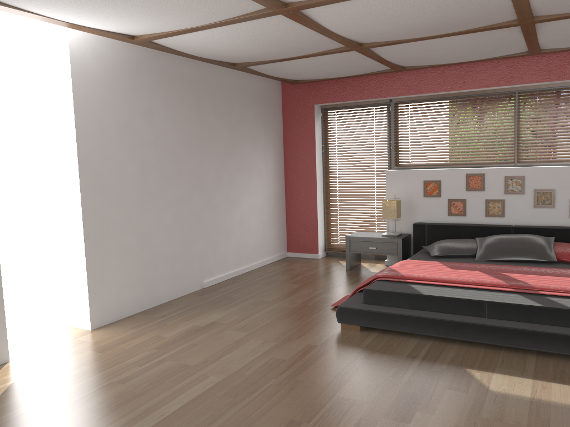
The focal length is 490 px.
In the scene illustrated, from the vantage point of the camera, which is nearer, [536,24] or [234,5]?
[234,5]

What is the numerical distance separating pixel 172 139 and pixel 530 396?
12.4 ft

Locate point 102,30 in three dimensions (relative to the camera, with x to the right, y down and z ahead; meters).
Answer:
(-1.37, -1.37, 3.68)

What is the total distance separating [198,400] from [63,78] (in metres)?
2.75

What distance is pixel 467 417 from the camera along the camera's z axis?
8.38 feet

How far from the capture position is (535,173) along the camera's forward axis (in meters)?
5.33

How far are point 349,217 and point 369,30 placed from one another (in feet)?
10.8

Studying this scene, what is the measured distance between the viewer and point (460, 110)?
232 inches

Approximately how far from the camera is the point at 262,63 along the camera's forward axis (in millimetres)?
5067

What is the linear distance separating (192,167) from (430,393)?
133 inches

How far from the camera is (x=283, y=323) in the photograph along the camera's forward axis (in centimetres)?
415

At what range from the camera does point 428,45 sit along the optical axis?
14.6 feet

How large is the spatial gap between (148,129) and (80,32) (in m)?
1.01

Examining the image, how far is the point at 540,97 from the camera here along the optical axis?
18.0 ft

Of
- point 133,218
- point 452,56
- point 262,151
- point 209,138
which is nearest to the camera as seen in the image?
point 133,218

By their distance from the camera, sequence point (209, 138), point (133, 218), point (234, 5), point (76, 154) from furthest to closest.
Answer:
point (209, 138) > point (133, 218) > point (76, 154) > point (234, 5)

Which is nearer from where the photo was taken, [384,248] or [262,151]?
[384,248]

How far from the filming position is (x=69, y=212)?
4104mm

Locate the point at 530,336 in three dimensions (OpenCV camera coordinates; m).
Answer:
(1.62, 0.81, 3.26)

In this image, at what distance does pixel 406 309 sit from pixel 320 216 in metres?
3.18

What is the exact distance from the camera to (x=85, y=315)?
415 cm

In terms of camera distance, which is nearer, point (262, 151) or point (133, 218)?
point (133, 218)

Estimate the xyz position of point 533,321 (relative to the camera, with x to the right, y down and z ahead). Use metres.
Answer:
(1.70, 0.74, 3.39)
